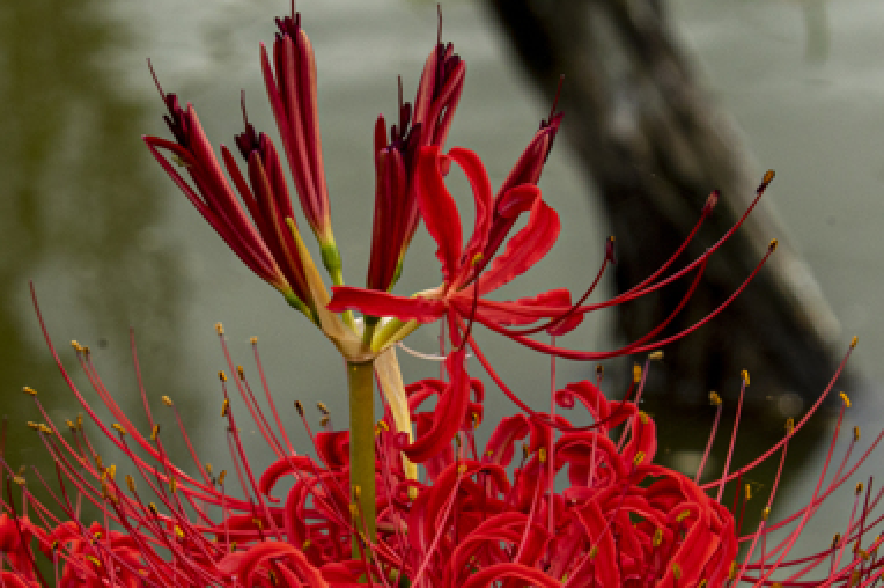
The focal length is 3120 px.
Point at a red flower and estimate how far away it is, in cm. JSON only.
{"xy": [399, 207], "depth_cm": 66.2}
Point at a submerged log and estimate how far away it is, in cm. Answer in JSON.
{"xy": [669, 188], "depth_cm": 181.6}
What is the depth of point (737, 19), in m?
2.384
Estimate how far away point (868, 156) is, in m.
2.196
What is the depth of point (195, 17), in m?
2.401
